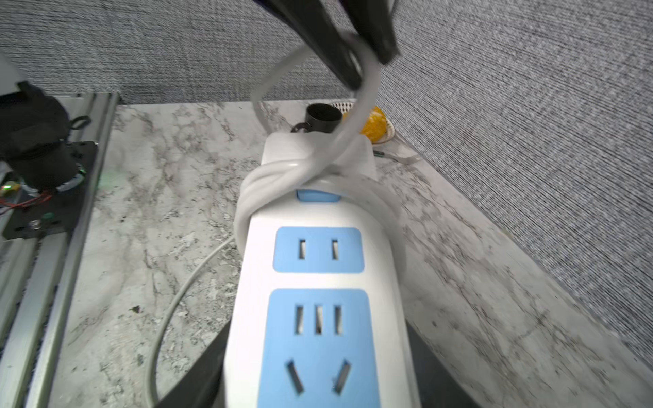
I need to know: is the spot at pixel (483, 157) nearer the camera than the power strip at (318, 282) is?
no
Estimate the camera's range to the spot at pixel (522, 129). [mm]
442 millimeters
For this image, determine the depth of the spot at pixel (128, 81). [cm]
59.5 centimeters
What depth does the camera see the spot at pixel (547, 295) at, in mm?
408 millimeters
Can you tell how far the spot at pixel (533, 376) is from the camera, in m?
0.311 meters
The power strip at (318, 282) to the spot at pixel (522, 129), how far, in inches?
22.0 inches
